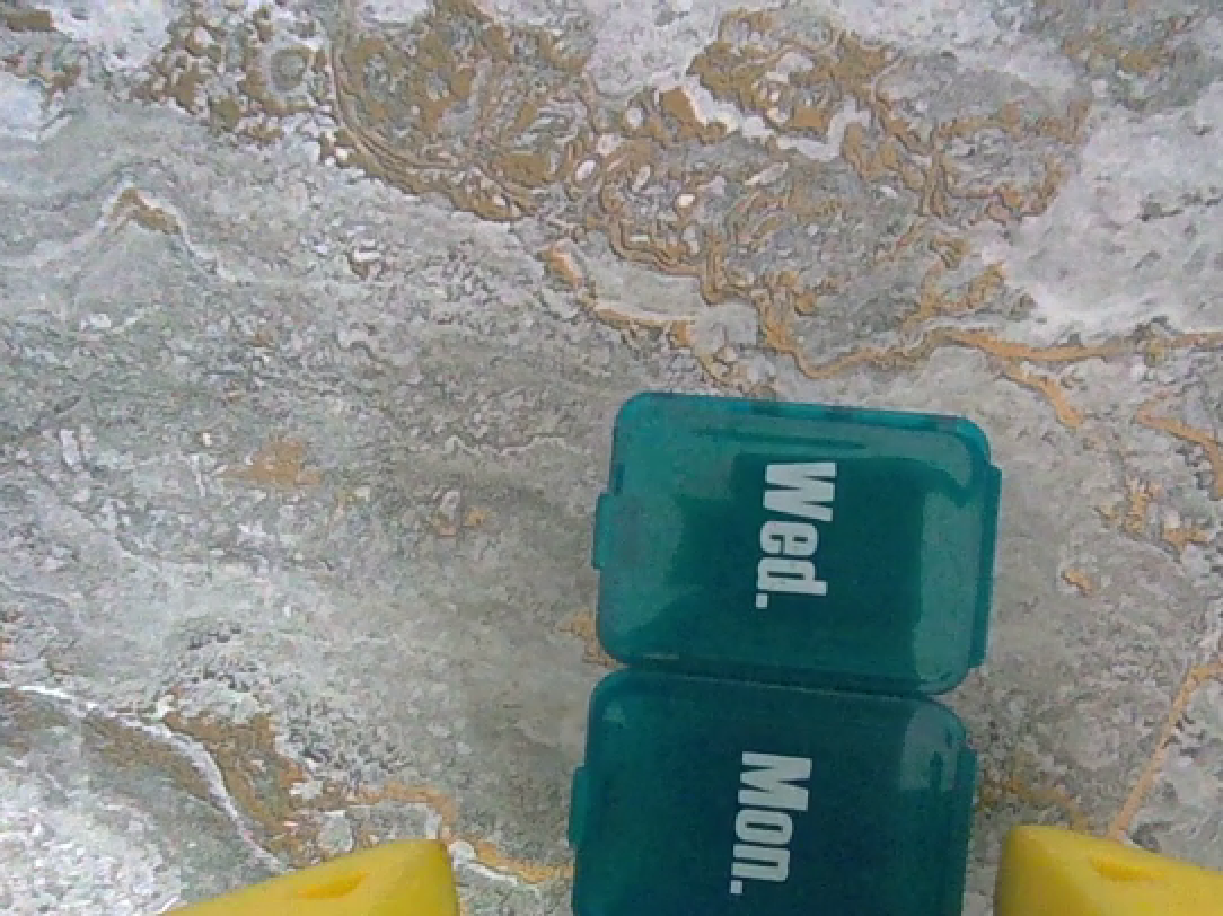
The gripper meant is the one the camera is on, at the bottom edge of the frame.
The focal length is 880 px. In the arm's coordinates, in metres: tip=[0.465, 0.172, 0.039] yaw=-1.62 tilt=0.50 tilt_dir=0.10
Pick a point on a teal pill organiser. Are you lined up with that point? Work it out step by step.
Teal pill organiser: pixel (761, 822)
Where the gripper would land: (726, 876)
Error right in the image ≈ 0.004 m
Error up in the image ≈ 0.006 m
Image right, in the arm's axes = (cos(yaw), sin(yaw)) = (cos(-1.62), sin(-1.62)) = (-0.049, -0.999)
Image up, in the arm's axes = (-sin(yaw), cos(yaw)) = (0.999, -0.049)
Move = error right * image right + error up * image up = 0.004 * (-0.049, -0.999) + 0.006 * (0.999, -0.049) = (0.006, -0.004) m
Goal = tip + move = (0.465, 0.172) + (0.006, -0.004) = (0.471, 0.168) m
Length of the move = sqrt(0.006^2 + (-0.004)^2) = 0.007 m
Lined up (within 0.02 m)? 0.007 < 0.02, so yes
